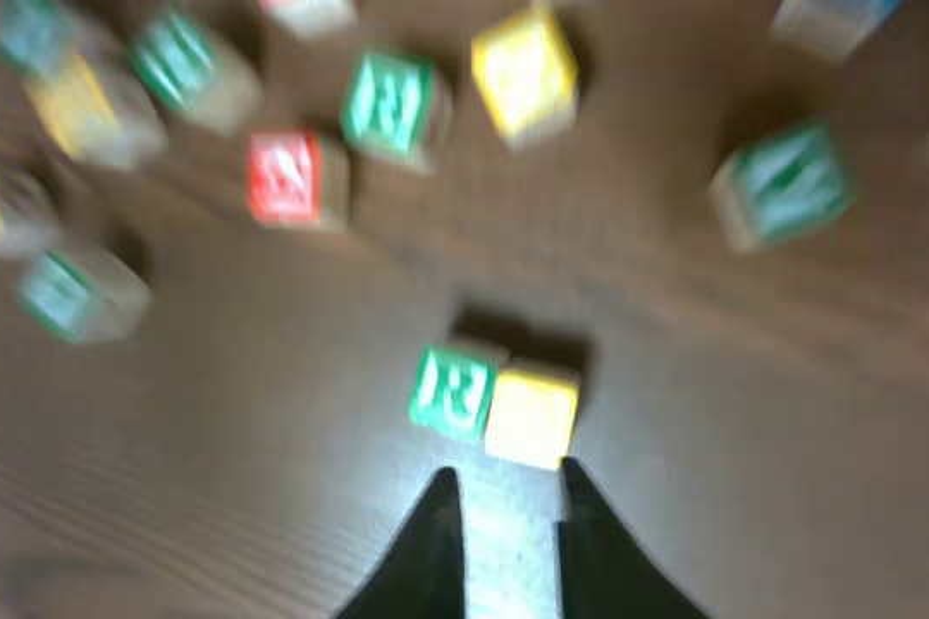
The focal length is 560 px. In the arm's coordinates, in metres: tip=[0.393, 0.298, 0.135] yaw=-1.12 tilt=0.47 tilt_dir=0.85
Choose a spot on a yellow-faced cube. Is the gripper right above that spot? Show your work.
Yellow-faced cube: pixel (535, 401)
Where the gripper would land: (553, 404)
Gap right in the picture ≈ -0.006 m
Gap up in the picture ≈ 0.001 m
Picture right, in the arm's axes = (cos(yaw), sin(yaw)) = (cos(-1.12), sin(-1.12)) = (0.436, -0.900)
Picture up, in the arm's axes = (-sin(yaw), cos(yaw)) = (0.900, 0.436)
Move = gap right · picture right + gap up · picture up = -0.006 · (0.436, -0.900) + 0.001 · (0.900, 0.436) = (-0.002, 0.006) m
Target = tip + move = (0.393, 0.298) + (-0.002, 0.006) = (0.391, 0.304) m
Length of the move = √((-0.002)² + 0.006²) = 0.006 m
Lined up (within 0.02 m)? 0.006 < 0.02, so yes
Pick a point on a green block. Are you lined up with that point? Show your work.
Green block: pixel (455, 386)
Where the gripper would land: (553, 404)
Gap right in the picture ≈ -0.037 m
Gap up in the picture ≈ 0.006 m
Picture right, in the arm's axes = (cos(yaw), sin(yaw)) = (cos(-1.12), sin(-1.12)) = (0.436, -0.900)
Picture up, in the arm's axes = (-sin(yaw), cos(yaw)) = (0.900, 0.436)
Move = gap right · picture right + gap up · picture up = -0.037 · (0.436, -0.900) + 0.006 · (0.900, 0.436) = (-0.011, 0.036) m
Target = tip + move = (0.393, 0.298) + (-0.011, 0.036) = (0.382, 0.334) m
Length of the move = √((-0.011)² + 0.036²) = 0.038 m
Lined up (within 0.02 m)? 0.038 ≥ 0.02, so no
